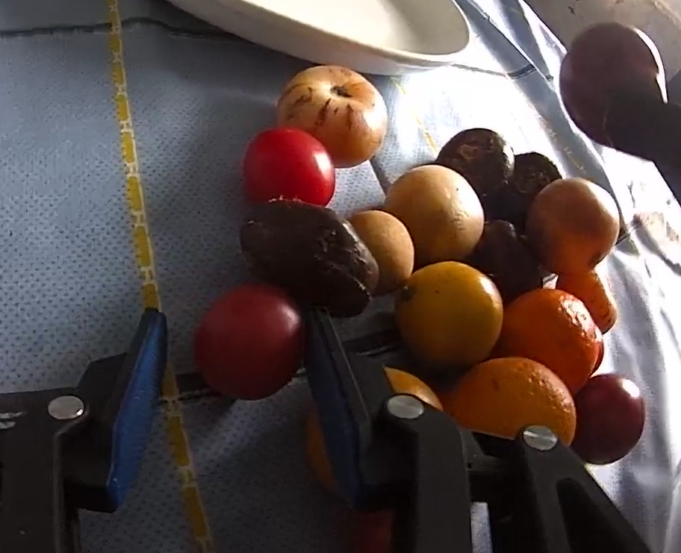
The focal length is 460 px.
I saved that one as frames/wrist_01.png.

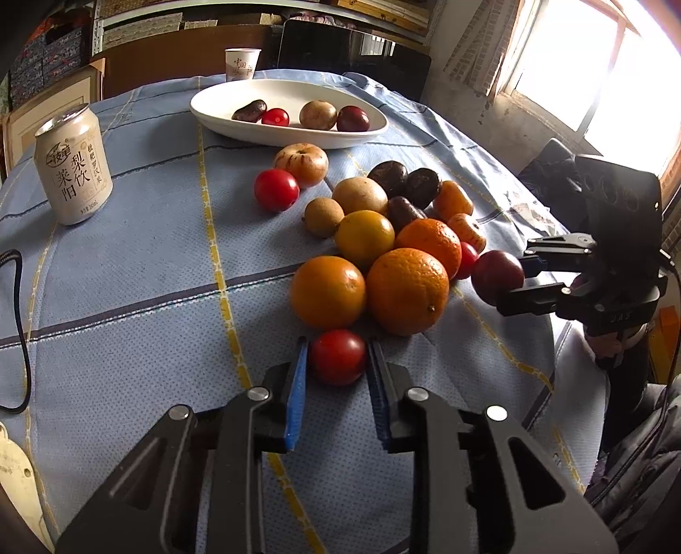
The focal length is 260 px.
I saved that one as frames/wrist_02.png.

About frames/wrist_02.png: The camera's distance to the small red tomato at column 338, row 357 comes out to 0.105 m.
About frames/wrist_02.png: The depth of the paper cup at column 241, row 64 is 0.344 m.
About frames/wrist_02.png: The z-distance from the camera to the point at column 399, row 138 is 0.353 m.
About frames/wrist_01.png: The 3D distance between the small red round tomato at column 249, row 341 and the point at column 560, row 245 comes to 0.139 m.
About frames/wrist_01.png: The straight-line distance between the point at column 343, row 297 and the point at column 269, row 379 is 0.032 m.
